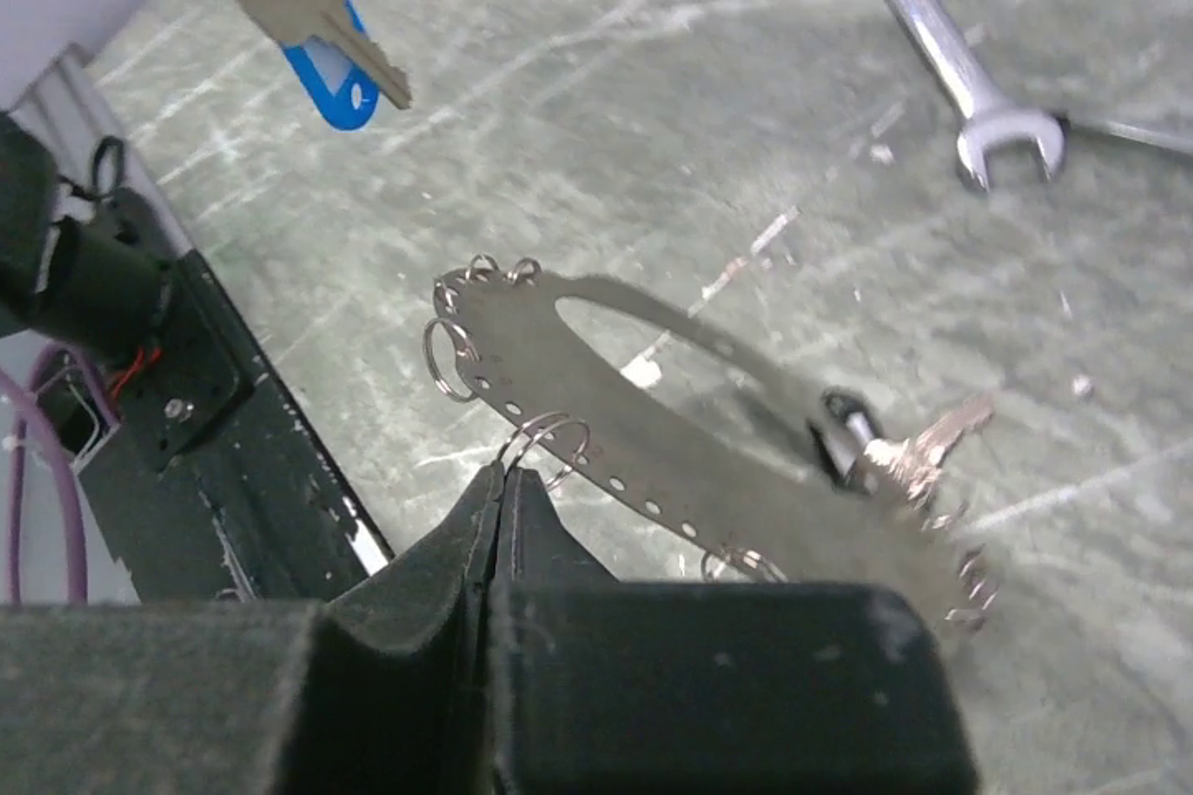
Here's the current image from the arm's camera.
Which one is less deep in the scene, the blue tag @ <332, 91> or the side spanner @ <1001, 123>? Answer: the blue tag
